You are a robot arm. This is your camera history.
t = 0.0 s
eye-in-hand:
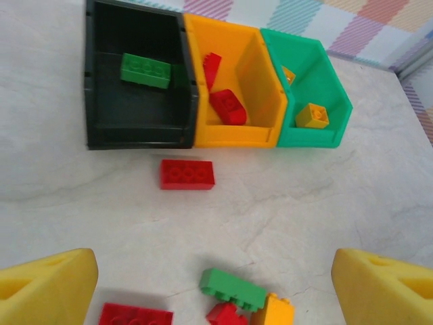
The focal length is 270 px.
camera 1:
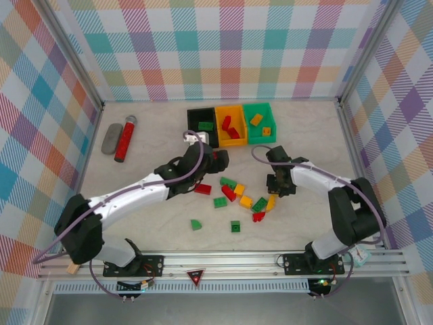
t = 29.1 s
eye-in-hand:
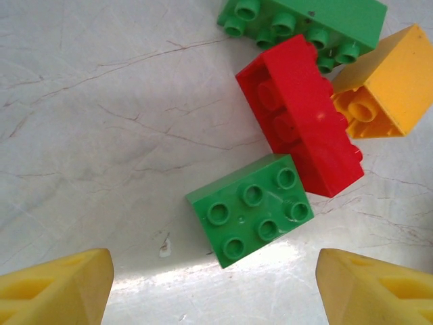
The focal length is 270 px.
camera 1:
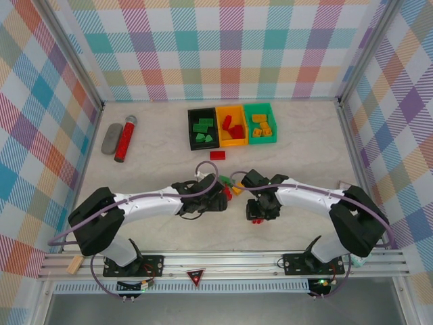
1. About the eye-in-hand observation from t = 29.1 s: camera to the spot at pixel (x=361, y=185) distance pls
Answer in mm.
It's about 148 mm away.
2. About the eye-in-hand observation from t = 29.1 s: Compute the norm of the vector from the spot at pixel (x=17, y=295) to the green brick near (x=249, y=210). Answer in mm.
~80 mm
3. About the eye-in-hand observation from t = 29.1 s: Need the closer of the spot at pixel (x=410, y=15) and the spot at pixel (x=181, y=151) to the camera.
The nearer one is the spot at pixel (x=181, y=151).
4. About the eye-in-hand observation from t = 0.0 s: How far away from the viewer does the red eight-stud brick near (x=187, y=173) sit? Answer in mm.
It's 315 mm away.
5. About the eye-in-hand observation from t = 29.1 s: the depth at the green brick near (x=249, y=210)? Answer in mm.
Estimated at 111 mm.
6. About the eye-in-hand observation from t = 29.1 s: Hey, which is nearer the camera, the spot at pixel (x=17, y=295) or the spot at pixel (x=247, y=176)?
The spot at pixel (x=17, y=295) is closest.
